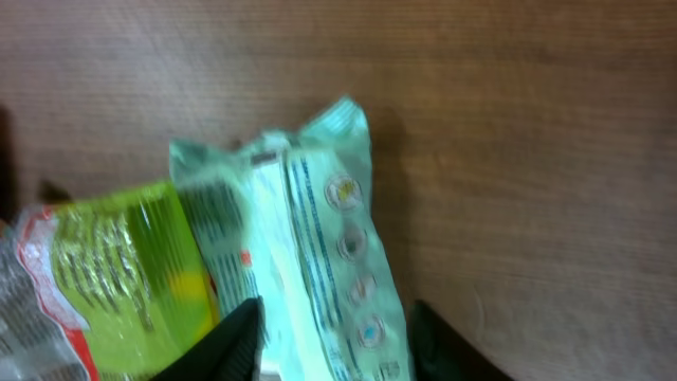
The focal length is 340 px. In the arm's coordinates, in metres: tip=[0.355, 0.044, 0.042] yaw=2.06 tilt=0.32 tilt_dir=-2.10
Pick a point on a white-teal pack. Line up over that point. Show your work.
White-teal pack: at (311, 252)
Spot straight below the gripper: (344, 288)
Gap right in the picture ≈ -0.010 m
Gap up in the picture ≈ 0.012 m
Picture right, in the arm's axes = (cos(yaw), sin(yaw)) = (cos(2.06), sin(2.06)) = (-0.470, 0.883)
Picture up, in the arm's axes = (-sin(yaw), cos(yaw)) = (-0.883, -0.470)
Move = gap right × picture right + gap up × picture up = -0.010 × (-0.470, 0.883) + 0.012 × (-0.883, -0.470) = (-0.006, -0.014) m
Goal = tip + move = (0.355, 0.044) + (-0.006, -0.014) = (0.349, 0.030) m
Distance to move = √((-0.006)² + (-0.014)²) = 0.015 m
Already lined up (within 0.02 m)? 0.015 < 0.02, so yes
